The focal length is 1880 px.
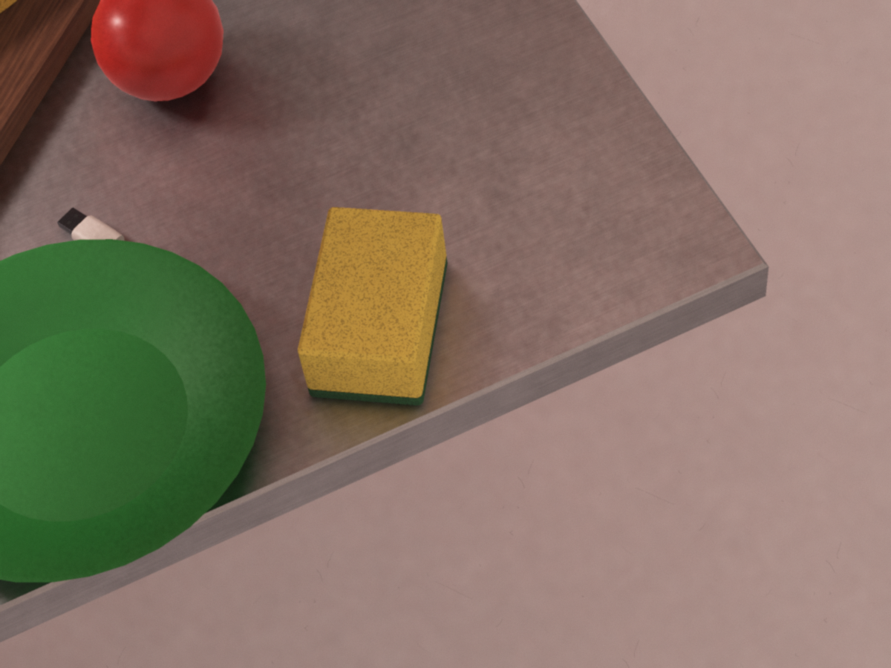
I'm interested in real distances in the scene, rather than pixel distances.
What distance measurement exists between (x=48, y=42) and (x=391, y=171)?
0.688 feet

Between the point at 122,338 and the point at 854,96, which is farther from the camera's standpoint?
the point at 854,96

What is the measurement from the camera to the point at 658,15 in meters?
1.91

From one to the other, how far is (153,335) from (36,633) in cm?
71.9

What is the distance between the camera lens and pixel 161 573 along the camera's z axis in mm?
1602

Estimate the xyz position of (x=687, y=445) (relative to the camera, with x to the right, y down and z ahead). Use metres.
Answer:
(0.209, 0.097, 1.628)

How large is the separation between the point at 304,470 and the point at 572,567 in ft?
2.34

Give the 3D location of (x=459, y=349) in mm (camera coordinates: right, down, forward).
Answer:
(7, 7, 923)

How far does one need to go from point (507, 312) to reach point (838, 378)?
2.583 ft

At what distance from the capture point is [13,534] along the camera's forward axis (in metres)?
0.88

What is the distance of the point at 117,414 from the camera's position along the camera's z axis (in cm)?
91.4

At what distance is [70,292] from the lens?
94.7cm

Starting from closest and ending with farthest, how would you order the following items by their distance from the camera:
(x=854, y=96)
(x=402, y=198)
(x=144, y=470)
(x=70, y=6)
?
(x=144, y=470)
(x=402, y=198)
(x=70, y=6)
(x=854, y=96)

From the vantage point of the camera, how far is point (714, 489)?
1602 millimetres

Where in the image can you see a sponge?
[374,306]

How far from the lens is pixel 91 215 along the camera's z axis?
97.9 cm

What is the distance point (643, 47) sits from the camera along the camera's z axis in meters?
1.88

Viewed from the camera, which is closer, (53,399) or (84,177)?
(53,399)
